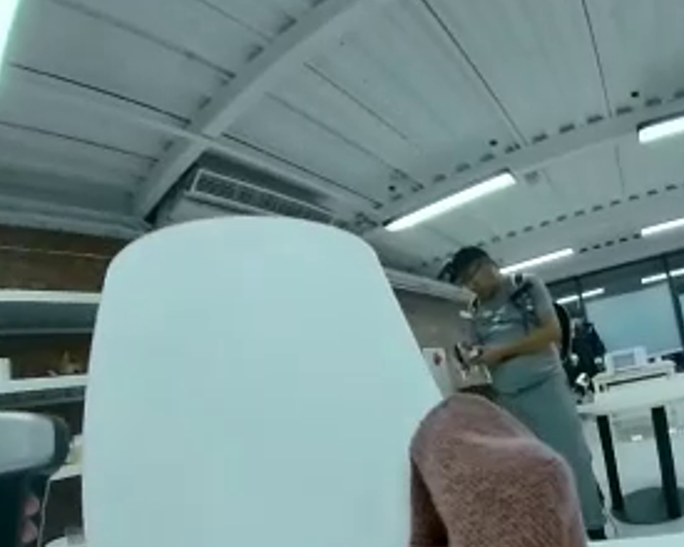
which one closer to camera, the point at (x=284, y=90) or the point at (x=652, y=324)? point at (x=284, y=90)
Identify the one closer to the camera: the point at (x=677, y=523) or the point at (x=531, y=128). point at (x=677, y=523)
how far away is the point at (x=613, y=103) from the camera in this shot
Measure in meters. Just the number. 2.4
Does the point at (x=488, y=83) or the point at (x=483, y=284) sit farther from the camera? point at (x=488, y=83)
